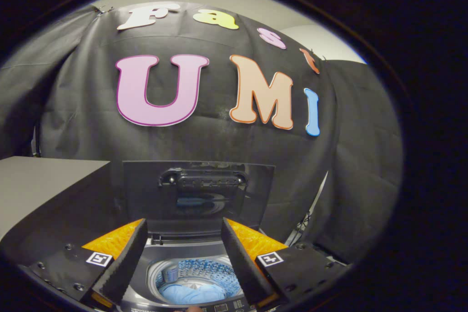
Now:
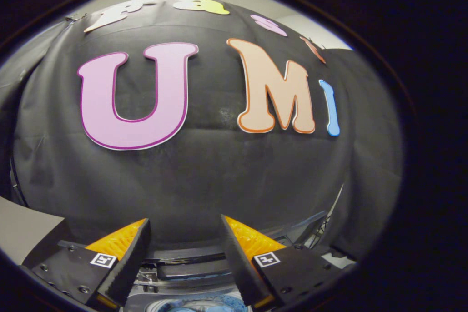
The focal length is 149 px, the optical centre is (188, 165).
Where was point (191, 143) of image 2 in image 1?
[196, 125]
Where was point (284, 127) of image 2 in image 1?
[264, 122]
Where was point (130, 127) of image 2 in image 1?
[156, 110]
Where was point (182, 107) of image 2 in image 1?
[193, 101]
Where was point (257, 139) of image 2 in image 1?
[243, 128]
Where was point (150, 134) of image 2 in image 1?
[170, 116]
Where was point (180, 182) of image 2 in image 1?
[185, 153]
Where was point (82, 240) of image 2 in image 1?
[90, 205]
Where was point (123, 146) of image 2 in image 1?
[148, 123]
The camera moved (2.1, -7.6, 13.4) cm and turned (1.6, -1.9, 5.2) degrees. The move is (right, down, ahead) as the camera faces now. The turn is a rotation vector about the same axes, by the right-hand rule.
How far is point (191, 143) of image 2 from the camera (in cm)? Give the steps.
In image 1: (196, 125)
Lens distortion: too large to triangulate
Depth by eye ≈ 32.3 cm
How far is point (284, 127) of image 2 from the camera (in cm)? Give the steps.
In image 1: (264, 122)
Lens distortion: too large to triangulate
Depth by eye ≈ 33.6 cm
